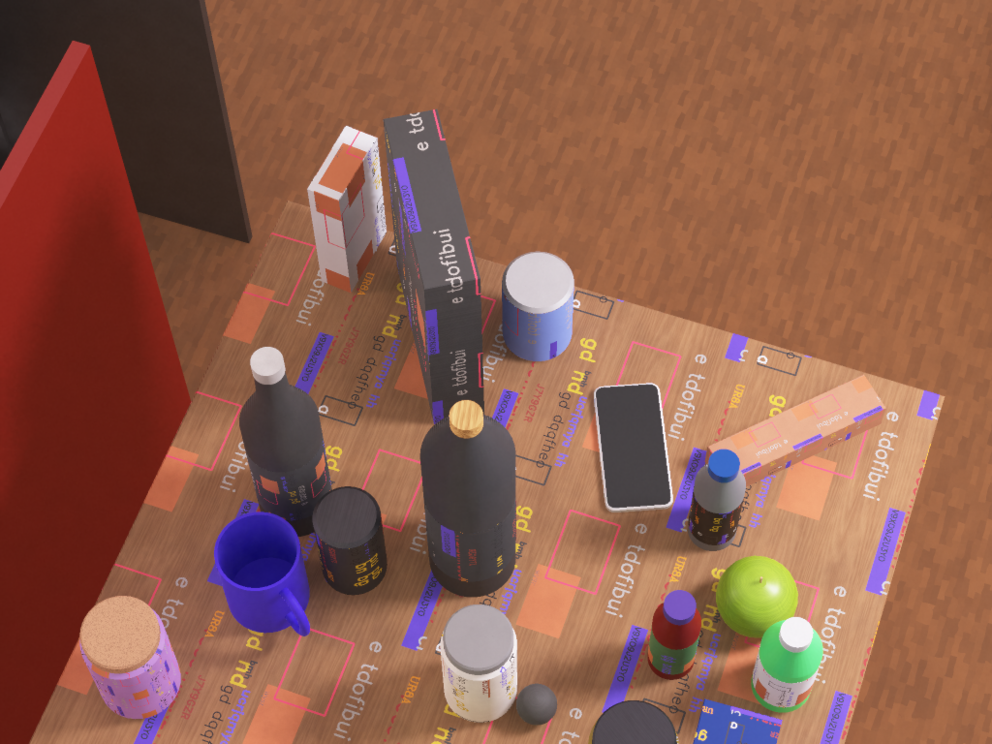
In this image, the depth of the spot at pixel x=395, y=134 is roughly 2.1 m.
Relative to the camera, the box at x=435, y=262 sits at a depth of 2.0 m.
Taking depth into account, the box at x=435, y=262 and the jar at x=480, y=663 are 0.4 m apart.
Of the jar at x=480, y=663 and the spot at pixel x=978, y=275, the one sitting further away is the spot at pixel x=978, y=275.
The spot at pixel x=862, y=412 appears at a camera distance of 2.2 m.
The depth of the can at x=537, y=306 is 2.2 m.
